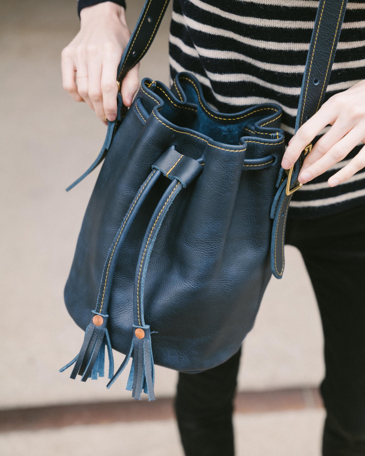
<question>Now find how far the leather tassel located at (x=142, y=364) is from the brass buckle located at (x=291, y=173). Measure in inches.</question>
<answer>Close to 8.6 inches.</answer>
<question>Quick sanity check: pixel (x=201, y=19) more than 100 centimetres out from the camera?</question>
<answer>No</answer>
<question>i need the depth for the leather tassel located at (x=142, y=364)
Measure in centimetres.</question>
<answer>The camera is 57.4 centimetres from the leather tassel located at (x=142, y=364).</answer>
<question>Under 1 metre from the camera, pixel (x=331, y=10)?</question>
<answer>Yes</answer>
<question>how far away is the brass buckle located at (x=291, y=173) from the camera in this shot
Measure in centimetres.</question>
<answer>Roughly 55.2 centimetres from the viewpoint.</answer>
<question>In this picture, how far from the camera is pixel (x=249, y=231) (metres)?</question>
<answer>Close to 0.591 metres.</answer>
